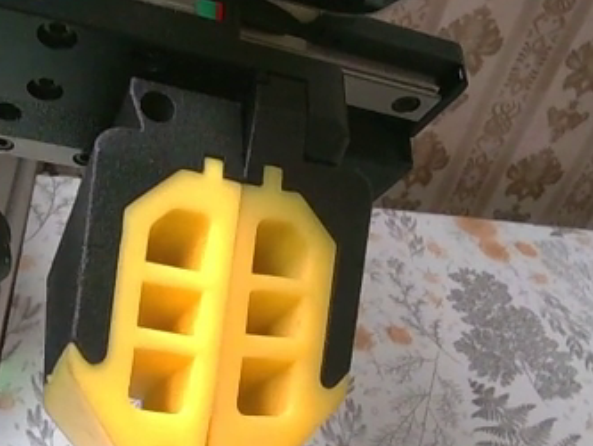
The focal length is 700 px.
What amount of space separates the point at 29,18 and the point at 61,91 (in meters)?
0.022

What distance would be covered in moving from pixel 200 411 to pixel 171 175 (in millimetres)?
39

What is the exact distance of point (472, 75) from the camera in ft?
2.447

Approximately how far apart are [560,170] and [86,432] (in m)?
0.807

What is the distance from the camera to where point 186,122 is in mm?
119

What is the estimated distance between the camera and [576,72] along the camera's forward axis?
763 mm

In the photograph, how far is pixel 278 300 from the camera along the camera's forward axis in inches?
4.84

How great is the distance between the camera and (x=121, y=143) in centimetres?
11.2

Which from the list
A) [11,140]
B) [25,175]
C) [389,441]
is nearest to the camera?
[11,140]

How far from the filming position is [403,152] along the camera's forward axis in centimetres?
16.5

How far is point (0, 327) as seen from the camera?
48.1cm

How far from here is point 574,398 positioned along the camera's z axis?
58.2 cm

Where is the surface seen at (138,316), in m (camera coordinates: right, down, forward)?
(-0.027, 0.016, 0.115)

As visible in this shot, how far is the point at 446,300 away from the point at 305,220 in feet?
1.768

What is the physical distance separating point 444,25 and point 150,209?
64.2 cm

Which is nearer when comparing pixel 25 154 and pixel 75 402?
pixel 75 402

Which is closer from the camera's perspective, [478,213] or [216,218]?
[216,218]

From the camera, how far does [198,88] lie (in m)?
0.128

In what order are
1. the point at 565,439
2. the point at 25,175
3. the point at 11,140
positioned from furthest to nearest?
the point at 25,175 > the point at 565,439 > the point at 11,140

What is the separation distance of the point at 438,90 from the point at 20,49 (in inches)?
3.42

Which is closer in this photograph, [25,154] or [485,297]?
[25,154]

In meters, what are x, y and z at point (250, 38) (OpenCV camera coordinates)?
(-0.009, -0.034, 0.132)

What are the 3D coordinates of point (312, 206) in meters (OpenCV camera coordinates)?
(0.003, -0.003, 0.125)
